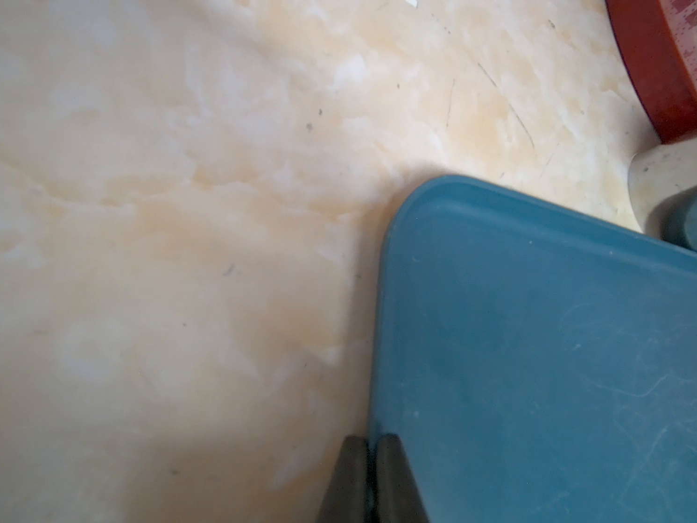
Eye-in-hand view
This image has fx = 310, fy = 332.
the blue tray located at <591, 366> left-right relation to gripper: right
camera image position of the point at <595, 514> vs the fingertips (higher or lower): lower
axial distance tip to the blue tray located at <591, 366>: 0.04 m
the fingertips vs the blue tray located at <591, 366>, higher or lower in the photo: lower
